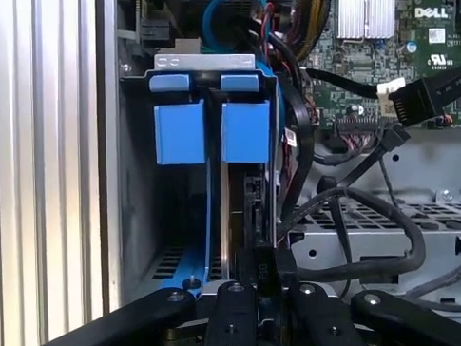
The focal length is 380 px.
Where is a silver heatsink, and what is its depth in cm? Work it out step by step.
Position in the image: (367, 2)
Endpoints: (337, 10), (394, 10)
Span in the image = 394 − 337 = 57 px
Physical span ≈ 4.3 cm
Depth = focal length × physical span ÷ span in the image = 380 × 4.3 ÷ 57 = 28.7 cm
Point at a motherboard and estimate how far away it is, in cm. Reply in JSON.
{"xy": [415, 40], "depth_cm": 29.5}
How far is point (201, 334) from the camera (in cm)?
10.3
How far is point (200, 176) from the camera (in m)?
0.31
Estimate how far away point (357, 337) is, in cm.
8.4
